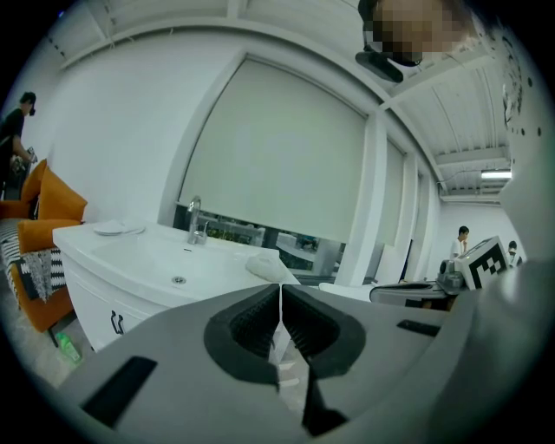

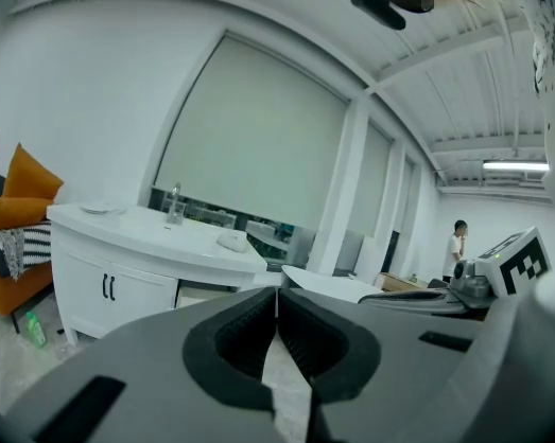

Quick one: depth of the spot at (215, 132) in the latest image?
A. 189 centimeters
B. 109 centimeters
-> B
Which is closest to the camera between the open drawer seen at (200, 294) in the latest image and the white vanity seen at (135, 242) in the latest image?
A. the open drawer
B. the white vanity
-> B
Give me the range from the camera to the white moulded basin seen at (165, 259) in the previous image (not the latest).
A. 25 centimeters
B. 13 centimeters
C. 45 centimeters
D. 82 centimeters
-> C
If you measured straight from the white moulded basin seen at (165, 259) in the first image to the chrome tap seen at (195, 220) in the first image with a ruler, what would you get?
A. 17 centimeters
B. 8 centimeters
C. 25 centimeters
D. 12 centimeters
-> C
